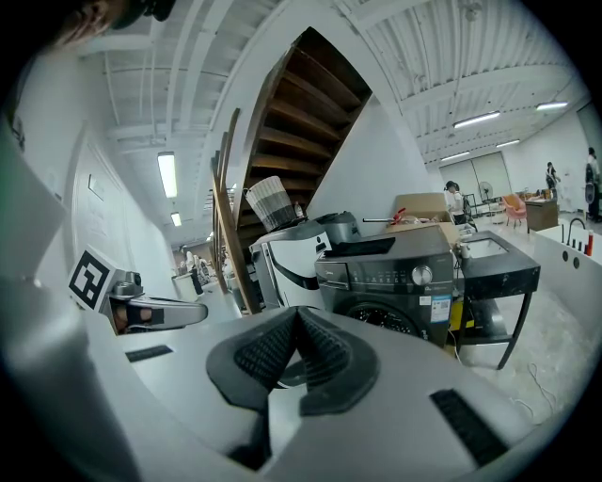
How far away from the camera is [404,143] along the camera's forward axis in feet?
4.443

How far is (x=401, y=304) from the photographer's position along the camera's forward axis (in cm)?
43.9

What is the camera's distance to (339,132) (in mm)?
1676

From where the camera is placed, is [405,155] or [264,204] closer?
[264,204]

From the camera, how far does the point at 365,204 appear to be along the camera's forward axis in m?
1.804

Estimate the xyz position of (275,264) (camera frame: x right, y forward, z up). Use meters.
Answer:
(-0.214, 1.116, -0.202)

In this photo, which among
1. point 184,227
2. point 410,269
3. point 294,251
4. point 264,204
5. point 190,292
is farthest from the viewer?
point 184,227

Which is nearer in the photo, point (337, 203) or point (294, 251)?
point (294, 251)

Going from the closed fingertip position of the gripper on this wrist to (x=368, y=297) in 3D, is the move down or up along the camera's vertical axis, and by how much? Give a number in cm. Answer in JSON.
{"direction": "down", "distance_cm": 19.0}

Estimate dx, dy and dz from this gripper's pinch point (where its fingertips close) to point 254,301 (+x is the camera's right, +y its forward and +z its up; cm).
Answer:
(-65.0, 171.4, -81.9)

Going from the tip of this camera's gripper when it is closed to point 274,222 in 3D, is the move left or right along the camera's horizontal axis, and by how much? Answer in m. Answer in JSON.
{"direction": "left", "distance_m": 0.236}

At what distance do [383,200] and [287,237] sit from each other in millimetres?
1392

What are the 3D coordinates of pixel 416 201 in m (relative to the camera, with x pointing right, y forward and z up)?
(1.288, 1.321, 0.416)

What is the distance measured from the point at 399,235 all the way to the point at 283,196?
95.1cm

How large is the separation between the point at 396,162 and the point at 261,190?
1.633m

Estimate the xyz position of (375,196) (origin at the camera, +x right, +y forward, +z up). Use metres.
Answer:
(0.967, 1.697, 0.558)

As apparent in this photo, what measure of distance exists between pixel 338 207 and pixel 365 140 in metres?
1.014

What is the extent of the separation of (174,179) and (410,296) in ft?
8.894

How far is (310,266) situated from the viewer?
3.420ft

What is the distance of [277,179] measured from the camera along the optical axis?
46.89 inches

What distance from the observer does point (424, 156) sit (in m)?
3.177

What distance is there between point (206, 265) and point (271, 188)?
453.1 centimetres

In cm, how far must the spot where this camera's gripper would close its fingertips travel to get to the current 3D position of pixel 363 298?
56.8

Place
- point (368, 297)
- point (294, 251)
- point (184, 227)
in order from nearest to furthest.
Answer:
point (368, 297) → point (294, 251) → point (184, 227)

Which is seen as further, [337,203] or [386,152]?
[337,203]

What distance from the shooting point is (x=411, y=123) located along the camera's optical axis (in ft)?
6.577

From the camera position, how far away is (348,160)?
1784 mm
